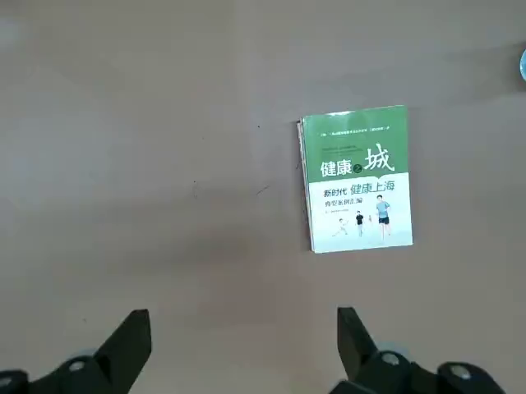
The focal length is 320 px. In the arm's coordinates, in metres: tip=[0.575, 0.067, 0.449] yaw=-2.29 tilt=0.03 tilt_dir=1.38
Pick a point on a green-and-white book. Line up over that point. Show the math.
Green-and-white book: at (355, 163)
Going straight down, the gripper lands at: (266, 197)
Offset right in the picture ≈ 0.153 m
Offset up in the picture ≈ 0.062 m
Picture right, in the arm's axes = (cos(yaw), sin(yaw)) = (cos(-2.29), sin(-2.29)) = (-0.659, -0.752)
Picture up, in the arm's axes = (-sin(yaw), cos(yaw)) = (0.752, -0.659)
Move = offset right × picture right + offset up × picture up = 0.153 × (-0.659, -0.752) + 0.062 × (0.752, -0.659) = (-0.054, -0.156) m
Goal = tip + move = (0.575, 0.067) + (-0.054, -0.156) = (0.521, -0.089) m
Distance to move = √((-0.054)² + (-0.156)²) = 0.165 m
Already lined up (within 0.02 m)? 0.165 ≥ 0.02, so no
